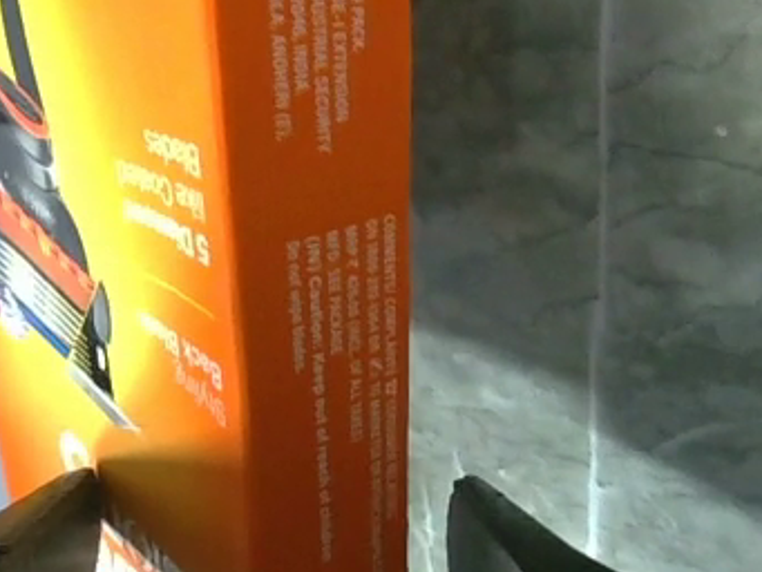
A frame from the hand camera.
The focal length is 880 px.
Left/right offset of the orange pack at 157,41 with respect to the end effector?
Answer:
Best guess: 0.4in left.
